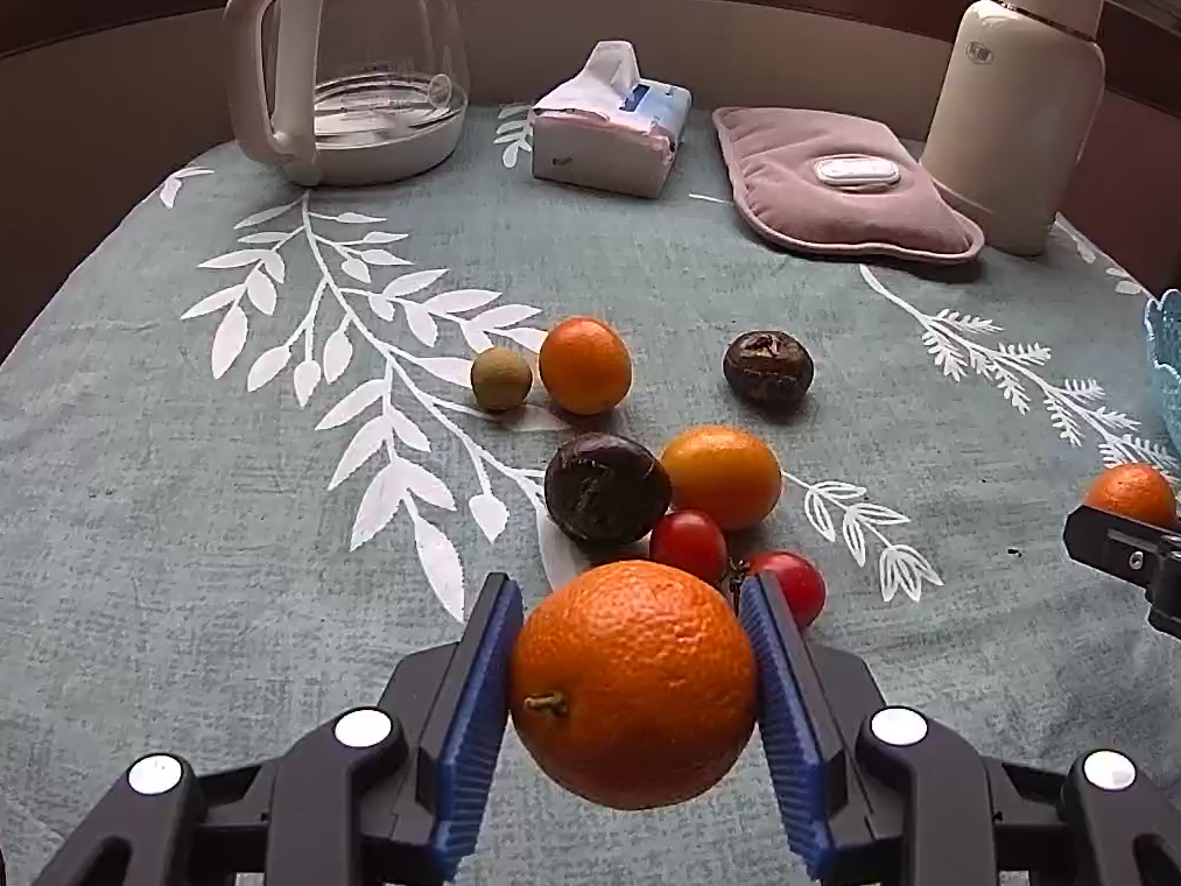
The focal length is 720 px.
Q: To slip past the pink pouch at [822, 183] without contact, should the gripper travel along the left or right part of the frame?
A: left
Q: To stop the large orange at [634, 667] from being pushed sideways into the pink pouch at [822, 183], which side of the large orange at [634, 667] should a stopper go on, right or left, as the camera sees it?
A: right
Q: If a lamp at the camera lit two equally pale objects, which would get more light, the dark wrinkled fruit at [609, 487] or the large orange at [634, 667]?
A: the large orange
